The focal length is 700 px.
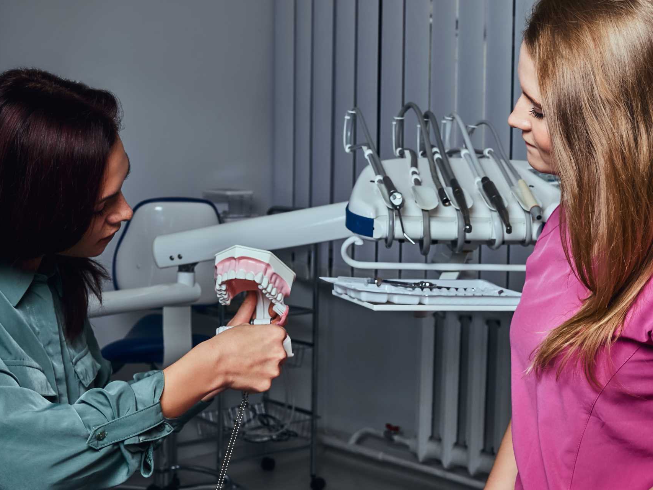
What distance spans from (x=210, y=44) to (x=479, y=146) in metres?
1.46

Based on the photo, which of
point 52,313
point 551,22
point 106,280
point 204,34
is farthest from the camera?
point 204,34

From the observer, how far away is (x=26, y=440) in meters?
0.82

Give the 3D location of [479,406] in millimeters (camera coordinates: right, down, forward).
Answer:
(612, 643, 2788)

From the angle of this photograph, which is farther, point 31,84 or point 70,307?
point 70,307

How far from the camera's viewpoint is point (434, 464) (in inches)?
120

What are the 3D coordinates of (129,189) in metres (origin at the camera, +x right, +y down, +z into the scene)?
(-0.88, -0.25, 3.14)

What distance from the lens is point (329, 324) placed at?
138 inches

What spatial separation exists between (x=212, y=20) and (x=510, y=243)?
7.60 feet

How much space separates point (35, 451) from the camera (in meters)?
0.82

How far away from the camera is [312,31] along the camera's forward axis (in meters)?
3.46

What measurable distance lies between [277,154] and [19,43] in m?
1.37

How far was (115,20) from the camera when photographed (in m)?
3.06

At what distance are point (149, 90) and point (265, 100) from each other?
0.69 metres

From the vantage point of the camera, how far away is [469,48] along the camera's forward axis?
2.78 meters

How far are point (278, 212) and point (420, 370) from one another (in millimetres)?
950

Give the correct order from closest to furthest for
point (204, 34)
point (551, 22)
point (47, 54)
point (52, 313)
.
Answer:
point (551, 22) < point (52, 313) < point (47, 54) < point (204, 34)

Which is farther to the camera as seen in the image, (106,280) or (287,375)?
(287,375)

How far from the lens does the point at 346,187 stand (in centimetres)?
334

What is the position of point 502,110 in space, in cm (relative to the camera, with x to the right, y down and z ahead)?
(68, -52, 271)

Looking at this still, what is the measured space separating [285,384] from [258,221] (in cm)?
188

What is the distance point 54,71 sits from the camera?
2.87 m
